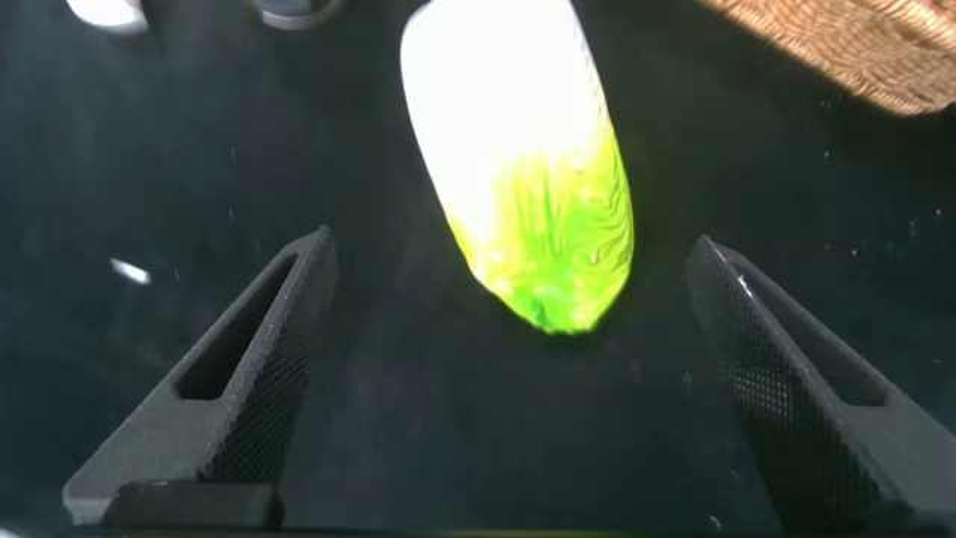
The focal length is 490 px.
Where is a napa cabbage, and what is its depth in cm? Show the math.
Location: (523, 165)
Edge pixels: (435, 187), (614, 136)
Apparent span = sqrt((614 - 435)**2 + (187 - 136)**2) = 186 px
Real span ~ 8.0 cm
Distance from the camera = focal length * real span / apparent span = 490 * 8.0 / 186 = 21.1 cm
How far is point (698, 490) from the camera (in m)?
0.293
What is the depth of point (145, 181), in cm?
25.8
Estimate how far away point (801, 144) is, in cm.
25.8
